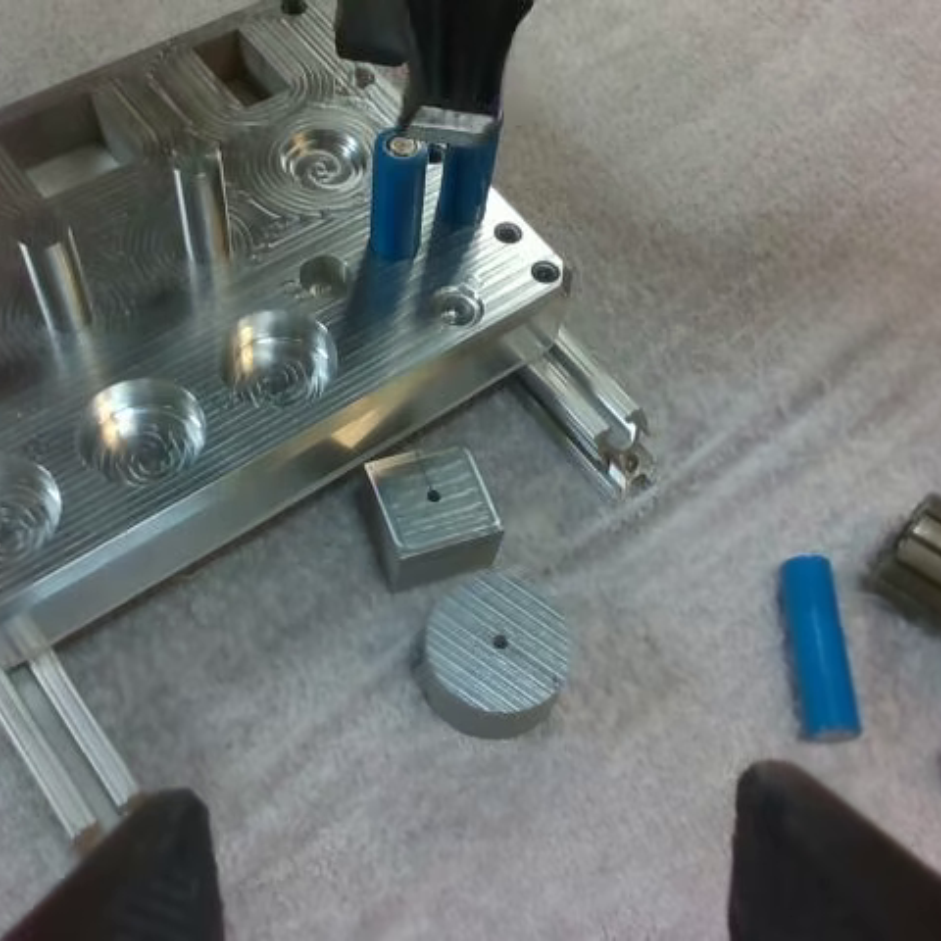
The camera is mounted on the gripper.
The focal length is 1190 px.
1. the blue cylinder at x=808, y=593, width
Roughly 18 millimeters.
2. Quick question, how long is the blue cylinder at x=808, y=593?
Around 65 millimeters long.
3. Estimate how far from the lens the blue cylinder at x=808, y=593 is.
About 426 millimeters.
